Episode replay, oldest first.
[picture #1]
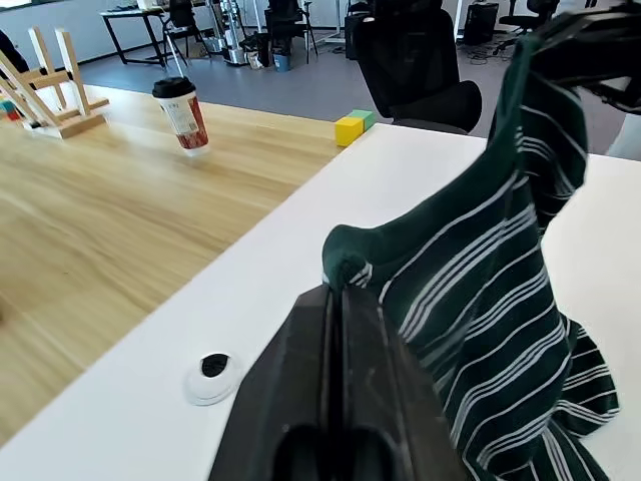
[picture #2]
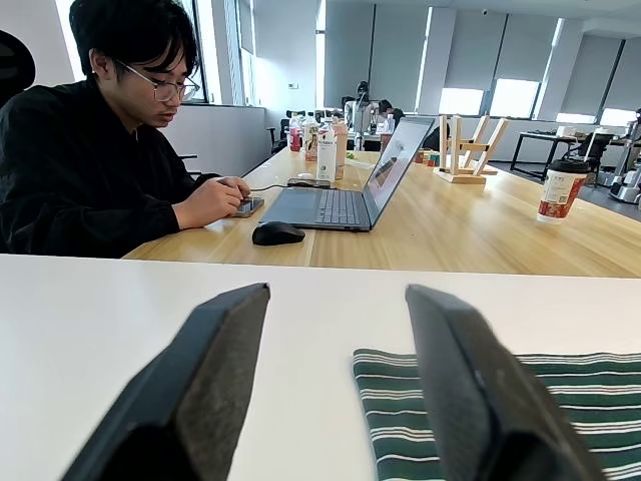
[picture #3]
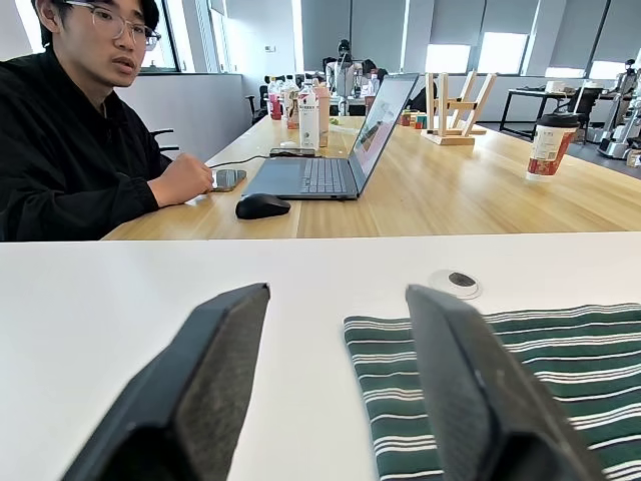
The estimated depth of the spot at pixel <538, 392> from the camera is 6cm.
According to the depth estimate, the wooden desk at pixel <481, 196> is 61cm from the camera.
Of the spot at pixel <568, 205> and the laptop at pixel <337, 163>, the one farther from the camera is the laptop at pixel <337, 163>.
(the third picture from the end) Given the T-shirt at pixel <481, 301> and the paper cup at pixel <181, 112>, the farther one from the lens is the paper cup.
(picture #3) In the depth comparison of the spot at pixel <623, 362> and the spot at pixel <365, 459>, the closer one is the spot at pixel <365, 459>.
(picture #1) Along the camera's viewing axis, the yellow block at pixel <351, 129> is 64cm out.
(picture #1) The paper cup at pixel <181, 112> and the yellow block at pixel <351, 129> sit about 34cm from each other.
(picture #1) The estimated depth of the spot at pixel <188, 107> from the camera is 59cm.
